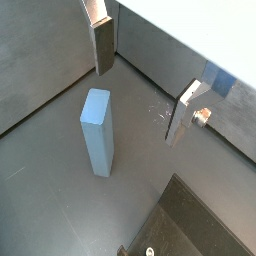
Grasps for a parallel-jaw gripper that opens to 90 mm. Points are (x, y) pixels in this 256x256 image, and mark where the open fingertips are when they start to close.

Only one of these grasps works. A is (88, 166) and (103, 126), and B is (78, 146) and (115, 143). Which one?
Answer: B

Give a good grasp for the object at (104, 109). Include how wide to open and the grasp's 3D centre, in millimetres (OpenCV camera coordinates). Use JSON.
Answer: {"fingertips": [[75, 142], [120, 112]], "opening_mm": 65, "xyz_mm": [-34, -2, 203]}

